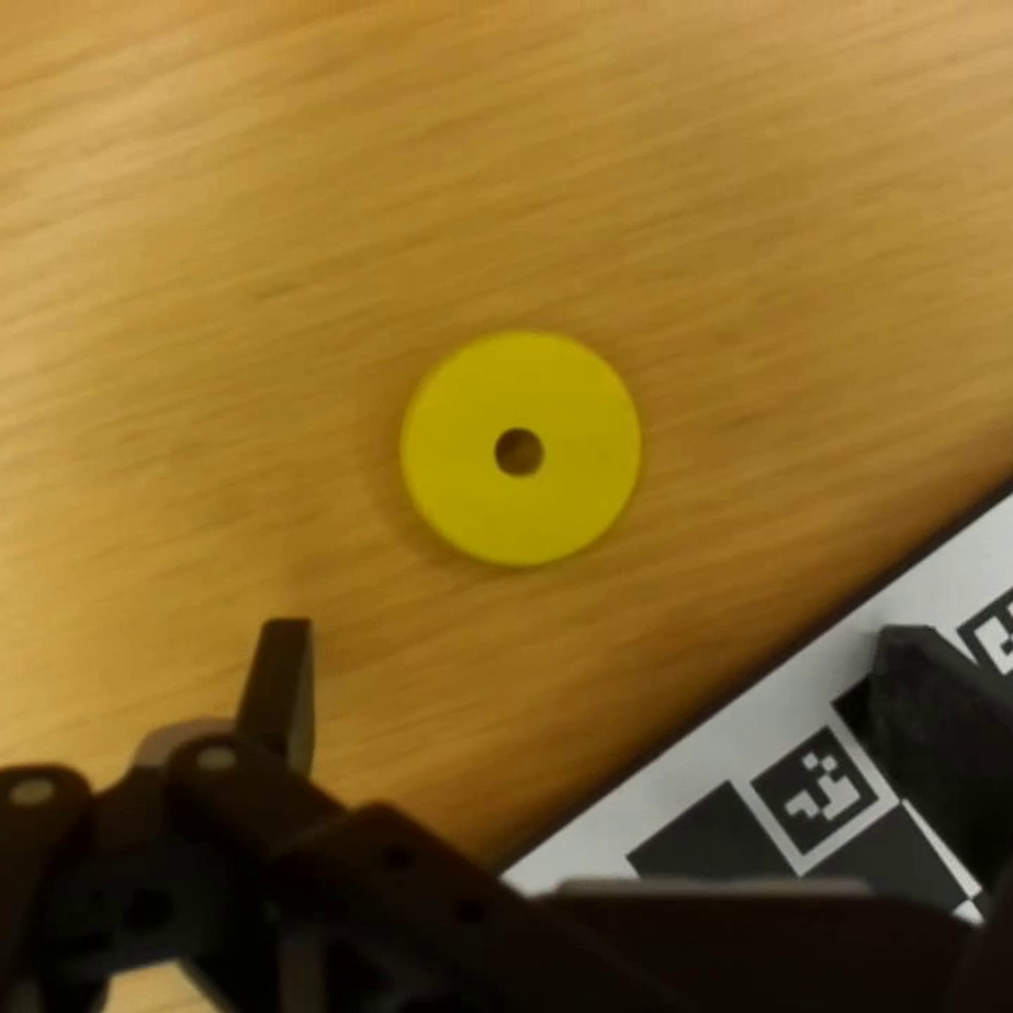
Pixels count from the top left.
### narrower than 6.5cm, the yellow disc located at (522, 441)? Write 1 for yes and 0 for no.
1

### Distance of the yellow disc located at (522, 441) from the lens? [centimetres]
16.2cm

